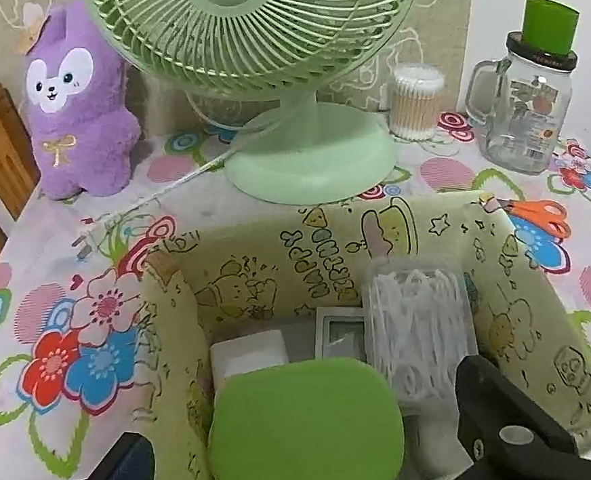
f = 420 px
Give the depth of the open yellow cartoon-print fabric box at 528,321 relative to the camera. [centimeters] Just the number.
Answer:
18.5
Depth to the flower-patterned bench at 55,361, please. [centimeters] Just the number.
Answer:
28.2
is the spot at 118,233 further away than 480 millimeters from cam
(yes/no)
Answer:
No
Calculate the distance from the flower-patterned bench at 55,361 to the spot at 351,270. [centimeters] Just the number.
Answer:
23.9
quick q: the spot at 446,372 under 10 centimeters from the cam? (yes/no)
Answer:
No
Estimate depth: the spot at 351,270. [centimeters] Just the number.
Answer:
24.5
